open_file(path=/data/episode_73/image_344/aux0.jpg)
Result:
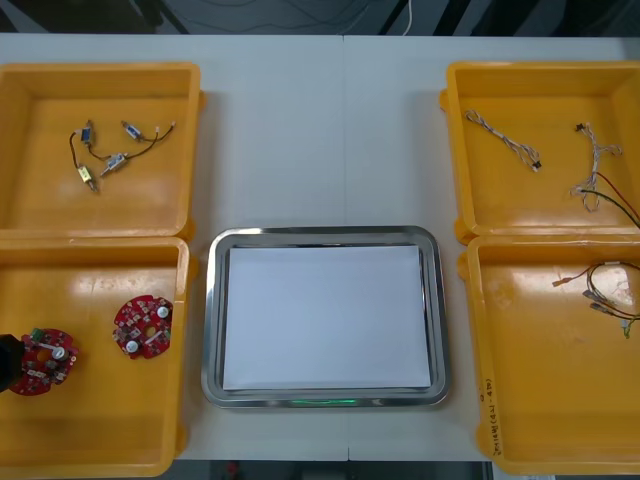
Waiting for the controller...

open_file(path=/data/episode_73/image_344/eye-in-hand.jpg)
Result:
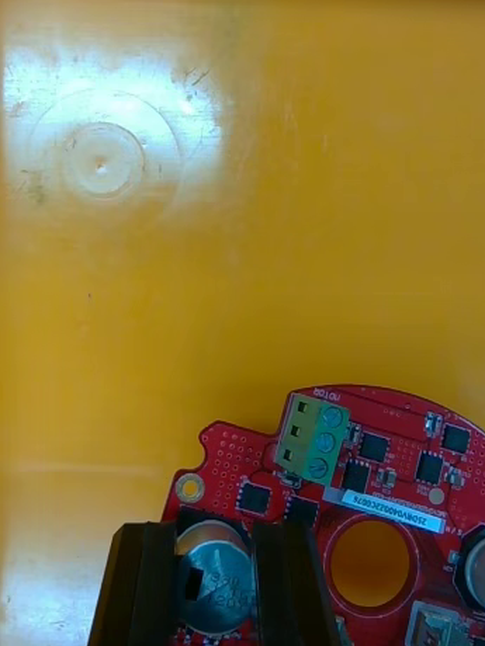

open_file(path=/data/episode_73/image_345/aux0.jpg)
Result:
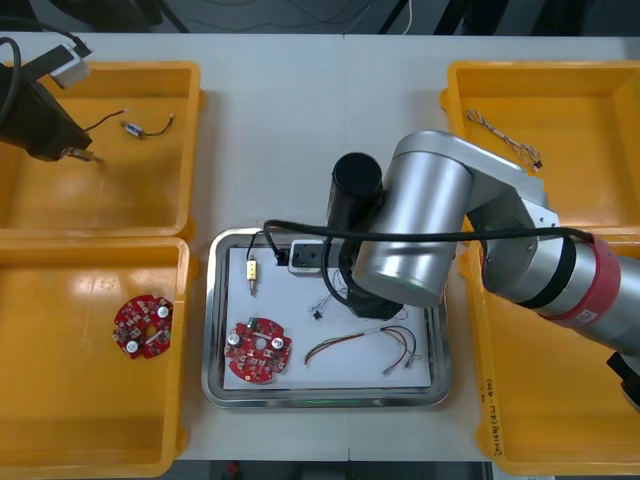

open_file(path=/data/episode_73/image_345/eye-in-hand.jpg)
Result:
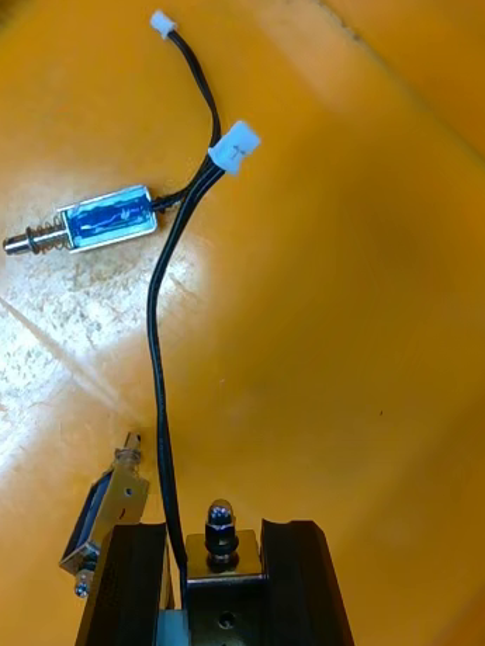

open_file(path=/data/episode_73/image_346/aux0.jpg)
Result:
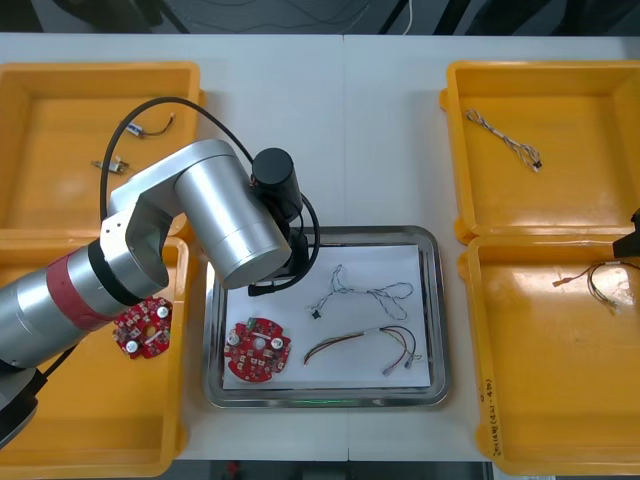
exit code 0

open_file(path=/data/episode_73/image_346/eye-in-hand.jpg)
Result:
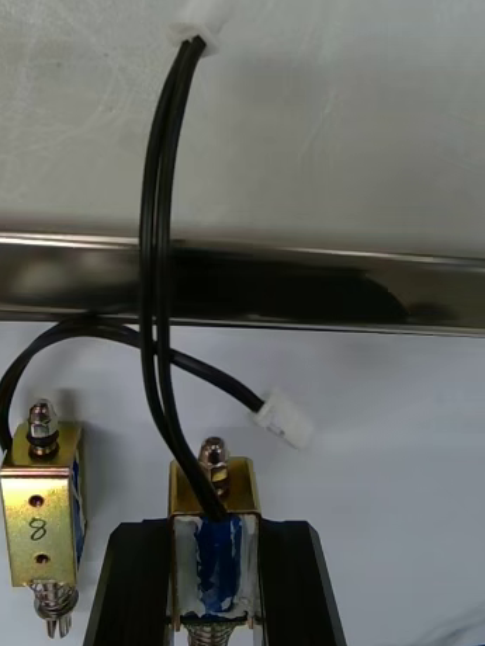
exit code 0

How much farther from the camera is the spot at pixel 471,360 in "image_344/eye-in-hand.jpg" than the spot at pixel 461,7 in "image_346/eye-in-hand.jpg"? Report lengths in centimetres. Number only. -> 4.9
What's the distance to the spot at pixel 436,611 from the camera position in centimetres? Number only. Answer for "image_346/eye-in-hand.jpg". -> 15.4
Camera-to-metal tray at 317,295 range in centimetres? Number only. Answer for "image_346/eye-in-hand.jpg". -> 11.2
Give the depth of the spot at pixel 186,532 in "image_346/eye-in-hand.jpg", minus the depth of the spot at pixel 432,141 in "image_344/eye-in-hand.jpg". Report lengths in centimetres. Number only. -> -3.6
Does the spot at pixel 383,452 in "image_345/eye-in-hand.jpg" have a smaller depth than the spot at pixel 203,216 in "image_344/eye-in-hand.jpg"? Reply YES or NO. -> NO
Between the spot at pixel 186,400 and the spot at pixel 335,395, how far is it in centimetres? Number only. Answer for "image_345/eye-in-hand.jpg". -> 5.3
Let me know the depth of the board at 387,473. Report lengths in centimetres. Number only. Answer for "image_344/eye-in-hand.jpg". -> 12.0
